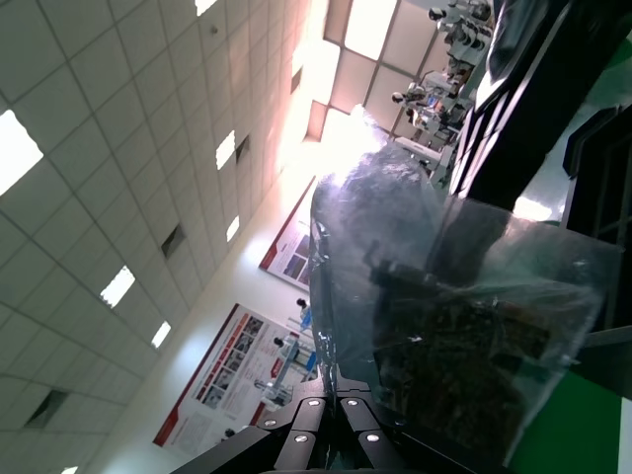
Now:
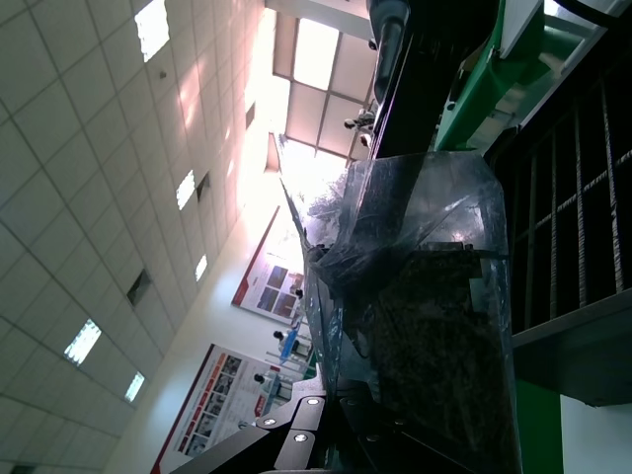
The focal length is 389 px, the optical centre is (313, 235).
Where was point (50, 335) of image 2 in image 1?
[89, 276]
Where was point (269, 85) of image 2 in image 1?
[318, 49]
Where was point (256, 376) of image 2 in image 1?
[275, 340]
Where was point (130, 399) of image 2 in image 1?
[156, 345]
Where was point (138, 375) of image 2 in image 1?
[165, 324]
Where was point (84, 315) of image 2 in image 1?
[120, 261]
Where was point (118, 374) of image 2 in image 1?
[146, 321]
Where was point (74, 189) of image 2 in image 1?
[120, 138]
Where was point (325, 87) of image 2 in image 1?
[376, 57]
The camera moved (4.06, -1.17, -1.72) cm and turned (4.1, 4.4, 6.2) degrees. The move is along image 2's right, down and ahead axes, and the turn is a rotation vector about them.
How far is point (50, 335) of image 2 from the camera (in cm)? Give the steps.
Same point in image 1: (89, 276)
Lens distortion: small
With the camera's turn undone = (89, 276) rotated by (-4.1, -4.4, -6.2) degrees = (52, 334)
Parallax in x = 52 - 50 = 2 px, too small to triangulate
Estimated depth ~ 438.5 cm
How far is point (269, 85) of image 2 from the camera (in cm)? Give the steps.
Same point in image 1: (318, 49)
Lens distortion: small
With the camera's turn undone = (318, 49) rotated by (-4.1, -4.4, -6.2) degrees = (270, 84)
Parallax in x = 270 - 269 = 1 px, too small to triangulate
Estimated depth ~ 878.0 cm
